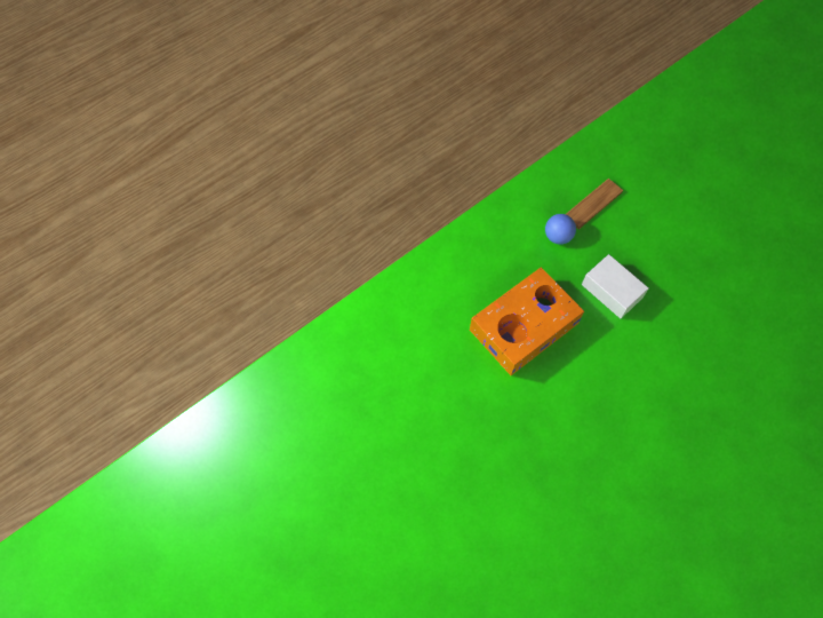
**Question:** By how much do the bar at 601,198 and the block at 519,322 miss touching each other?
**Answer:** 9.9 centimeters

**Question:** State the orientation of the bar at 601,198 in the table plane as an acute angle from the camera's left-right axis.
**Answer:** 42 degrees

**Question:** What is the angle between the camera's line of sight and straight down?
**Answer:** 26 degrees

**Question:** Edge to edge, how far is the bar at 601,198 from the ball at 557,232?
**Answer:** 1.2 centimeters

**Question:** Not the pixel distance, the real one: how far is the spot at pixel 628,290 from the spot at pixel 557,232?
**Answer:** 11.6 centimeters

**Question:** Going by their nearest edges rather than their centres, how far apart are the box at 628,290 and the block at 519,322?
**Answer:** 4.1 centimeters

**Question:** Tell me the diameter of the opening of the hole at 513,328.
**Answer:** 3.9 centimeters

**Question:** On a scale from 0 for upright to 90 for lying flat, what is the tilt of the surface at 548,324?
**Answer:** 90 degrees

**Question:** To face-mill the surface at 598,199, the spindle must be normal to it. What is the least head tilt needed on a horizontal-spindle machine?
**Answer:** 90 degrees

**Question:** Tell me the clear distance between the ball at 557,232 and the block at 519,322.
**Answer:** 5.3 centimeters

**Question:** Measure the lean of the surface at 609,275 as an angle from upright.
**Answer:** 90 degrees

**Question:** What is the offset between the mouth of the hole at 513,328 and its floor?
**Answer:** 2.0 centimeters

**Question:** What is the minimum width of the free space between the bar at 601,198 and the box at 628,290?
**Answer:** 6.0 centimeters

